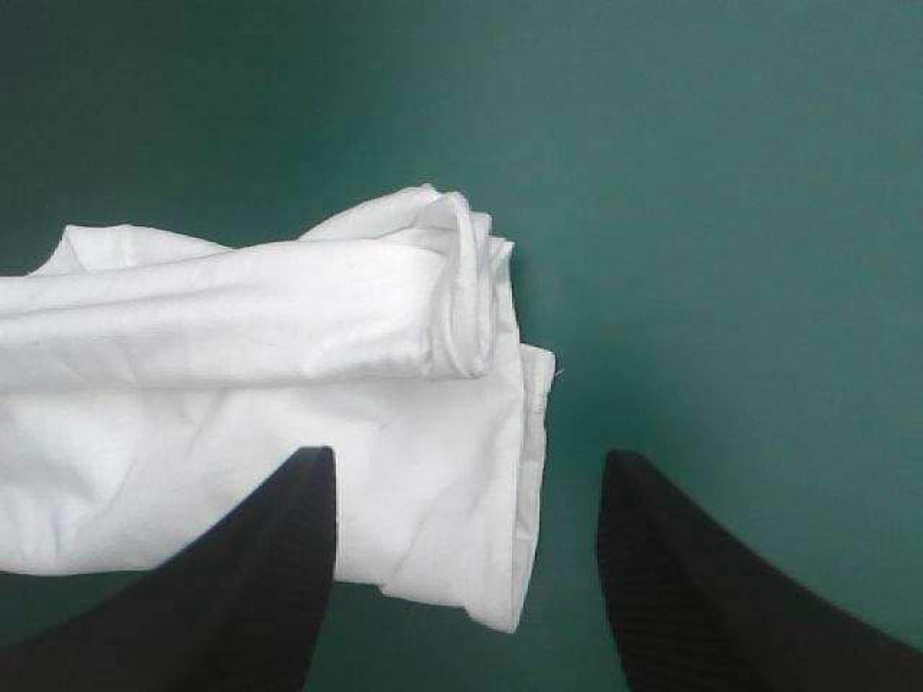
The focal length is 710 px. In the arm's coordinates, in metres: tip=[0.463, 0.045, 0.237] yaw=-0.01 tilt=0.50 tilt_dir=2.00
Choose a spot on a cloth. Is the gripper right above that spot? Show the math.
Cloth: at (152, 424)
Going straight down, the gripper lands at: (553, 432)
Error right in the image ≈ -0.169 m
Error up in the image ≈ -0.003 m
Image right, in the arm's axes = (cos(yaw), sin(yaw)) = (cos(-0.01), sin(-0.01)) = (1.000, -0.010)
Image up, in the arm's axes = (-sin(yaw), cos(yaw)) = (0.010, 1.000)
Move = error right · image right + error up · image up = -0.169 · (1.000, -0.010) + (-0.003) · (0.010, 1.000) = (-0.169, -0.001) m
Goal = tip + move = (0.463, 0.045) + (-0.169, -0.001) = (0.294, 0.044) m
Length of the move = √((-0.169)² + (-0.001)²) = 0.169 m
Lined up (within 0.02 m)? 0.169 ≥ 0.02, so no
